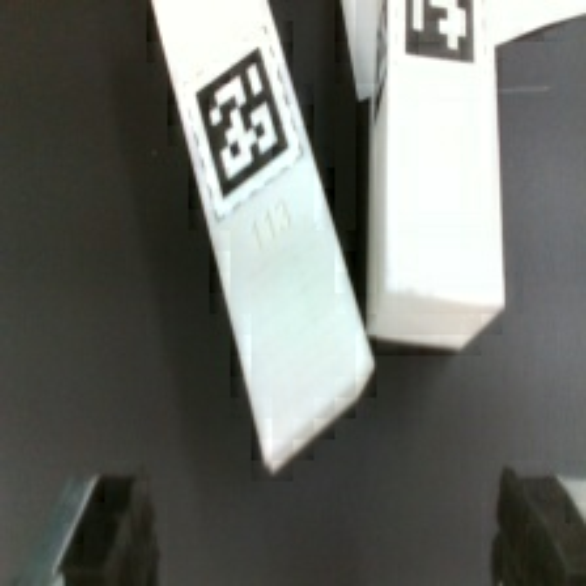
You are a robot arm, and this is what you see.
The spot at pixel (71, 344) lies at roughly 0.138 m from the camera.
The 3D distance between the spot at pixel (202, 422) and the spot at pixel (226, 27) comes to 0.069 m.
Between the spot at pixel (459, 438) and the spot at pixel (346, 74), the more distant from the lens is the spot at pixel (346, 74).
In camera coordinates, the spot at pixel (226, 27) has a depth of 0.121 m.
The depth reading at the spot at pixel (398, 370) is 0.135 m.
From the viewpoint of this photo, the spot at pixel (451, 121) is 0.115 m away.
